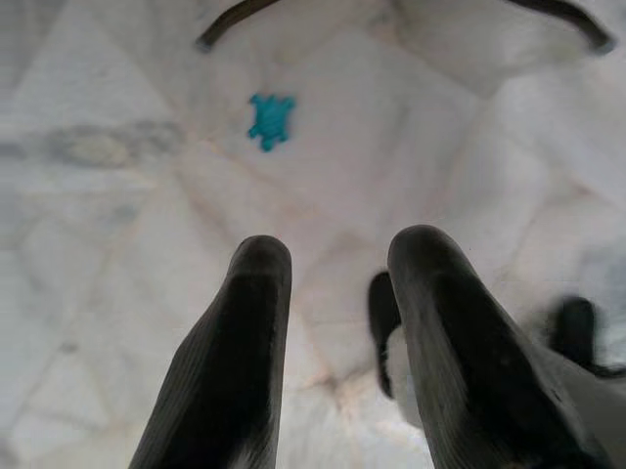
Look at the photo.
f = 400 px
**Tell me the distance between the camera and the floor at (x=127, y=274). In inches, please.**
26.3 inches

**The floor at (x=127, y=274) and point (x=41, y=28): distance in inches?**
21.1 inches

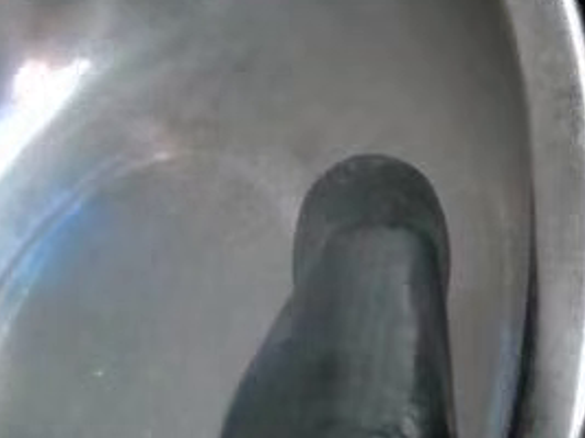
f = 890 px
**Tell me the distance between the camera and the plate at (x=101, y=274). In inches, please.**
7.1 inches

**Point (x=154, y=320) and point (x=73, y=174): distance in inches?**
2.1 inches

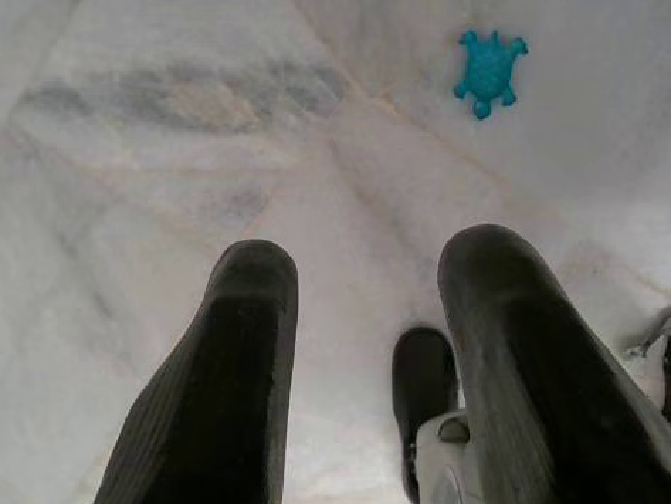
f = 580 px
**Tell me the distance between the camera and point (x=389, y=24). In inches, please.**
24.4 inches

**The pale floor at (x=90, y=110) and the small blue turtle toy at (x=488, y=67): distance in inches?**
17.6 inches

